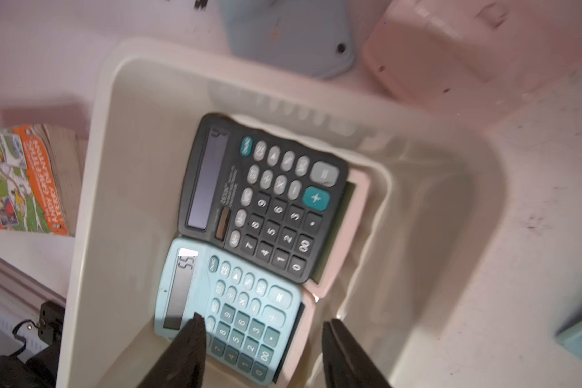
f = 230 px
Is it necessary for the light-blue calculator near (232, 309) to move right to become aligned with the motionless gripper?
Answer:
Yes
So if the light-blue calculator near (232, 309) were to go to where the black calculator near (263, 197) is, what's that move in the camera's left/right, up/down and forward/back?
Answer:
Right: 3.4 cm, up: 11.3 cm and back: 2.8 cm
